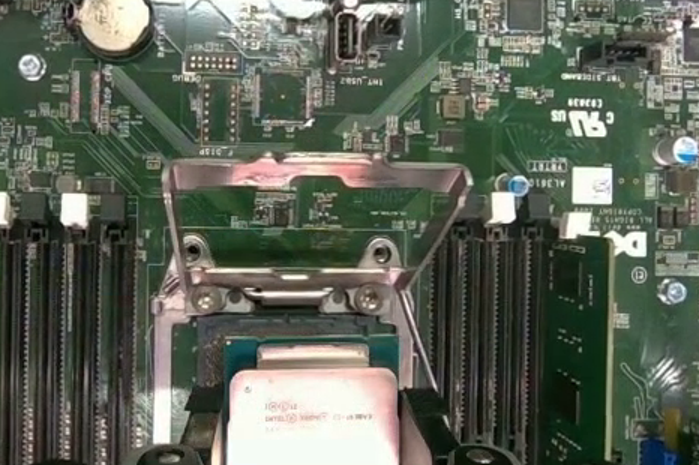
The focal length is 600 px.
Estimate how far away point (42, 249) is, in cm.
16.8
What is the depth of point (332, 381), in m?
0.144
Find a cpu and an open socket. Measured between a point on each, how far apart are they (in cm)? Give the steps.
Cpu: pixel (312, 444), depth ≈ 13.9 cm
Open socket: pixel (210, 329), depth ≈ 17.0 cm
Offset across the image ≈ 3.4 cm
Depth offset = 17.0 − 13.9 = 3.1 cm
Distance = √(offset across the image² + depth offset²) = √(3.4² + 3.1²) = 4.6 cm
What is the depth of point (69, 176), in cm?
17.2
